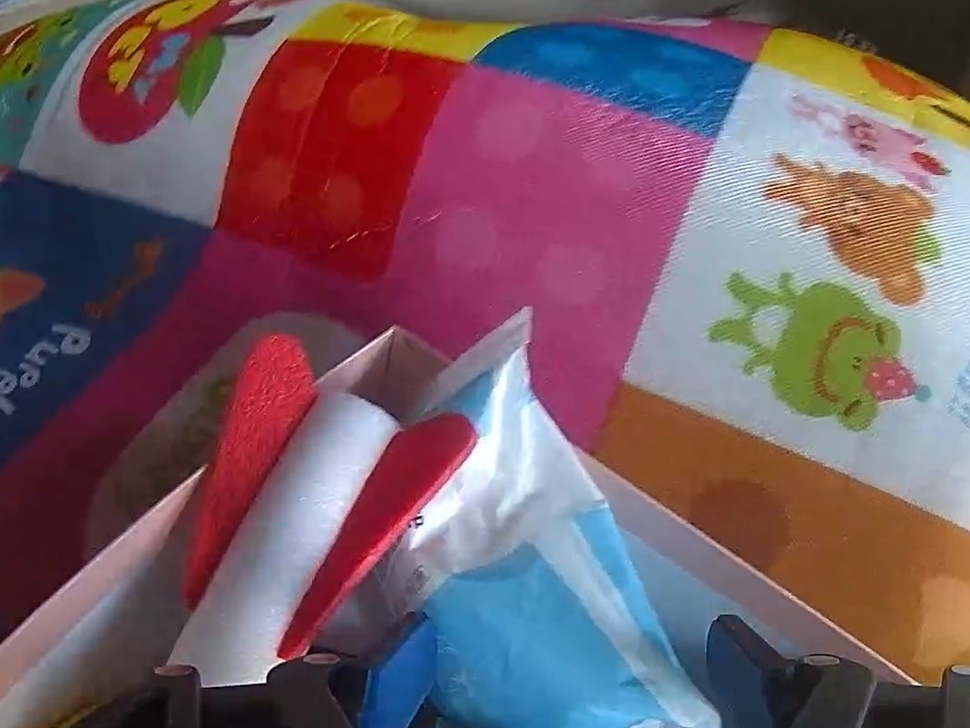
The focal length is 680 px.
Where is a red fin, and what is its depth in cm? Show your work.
Pixel: (421, 457)
Edge pixels: (299, 604), (458, 414)
Apparent size = sqrt((458 - 299)^2 + (604 - 414)^2) = 248 px
Physical size: about 5.8 cm
Depth = focal length * physical size / apparent size = 680 * 5.8 / 248 = 15.9 cm
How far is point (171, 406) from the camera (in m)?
0.23
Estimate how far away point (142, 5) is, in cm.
28.5
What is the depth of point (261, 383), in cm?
15.4
